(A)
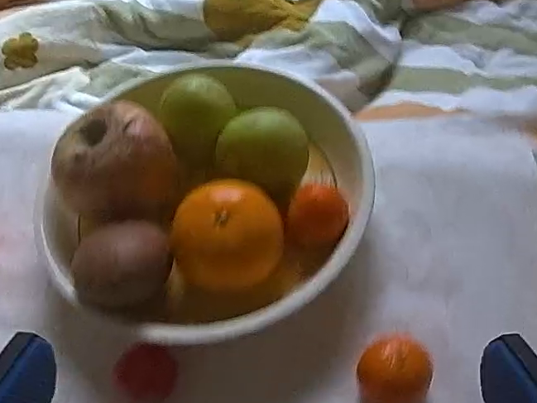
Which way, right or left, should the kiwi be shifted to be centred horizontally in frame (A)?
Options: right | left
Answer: right
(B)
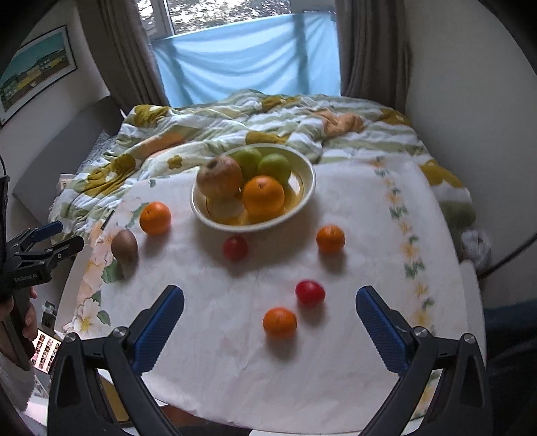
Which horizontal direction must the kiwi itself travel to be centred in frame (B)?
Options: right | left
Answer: right
